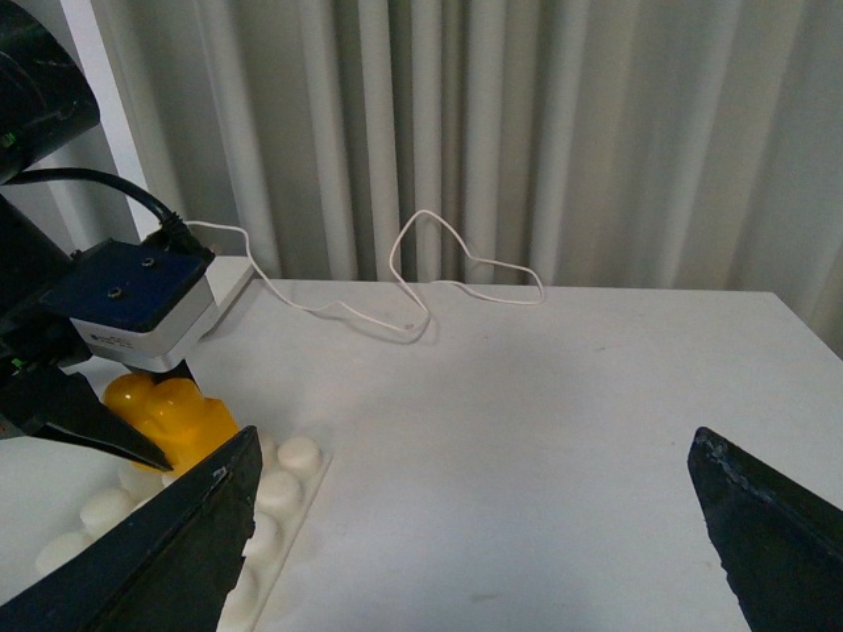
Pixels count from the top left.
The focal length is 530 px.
distance from camera to the yellow block located at (173, 415)?
26.6 cm.

In the left-right direction, how far is the yellow block located at (173, 415) from the fingers?
Left: 13.5 cm.

